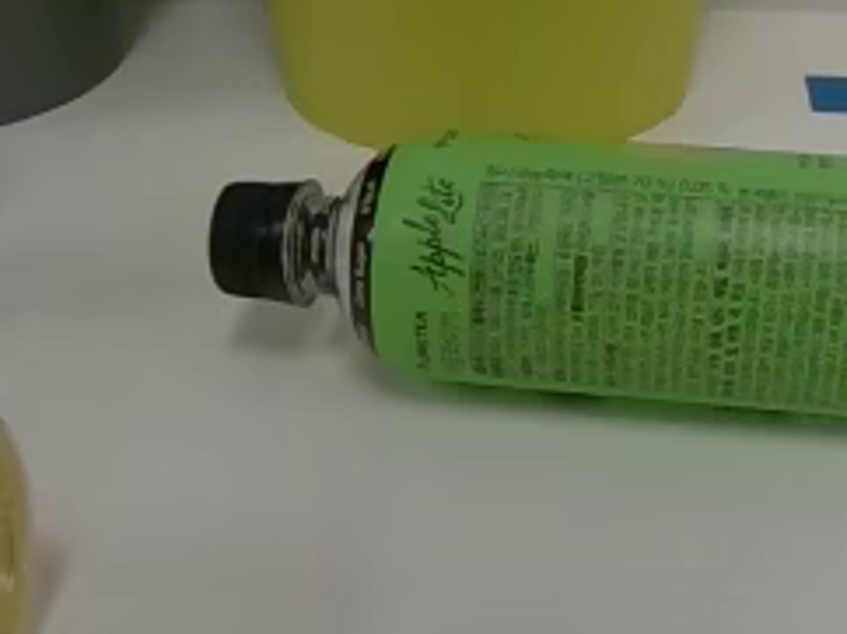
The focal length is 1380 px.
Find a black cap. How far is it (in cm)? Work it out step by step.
Position in the image: (257, 243)
Edge pixels: (260, 187), (260, 299)
Apparent size = 299 - 187 = 112 px
Actual size ≈ 2.8 cm
Distance = focal length * actual size / apparent size = 1380 * 2.8 / 112 = 34.5 cm
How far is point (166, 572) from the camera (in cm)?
29.5
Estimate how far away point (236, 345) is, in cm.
37.3
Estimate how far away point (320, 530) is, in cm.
30.7
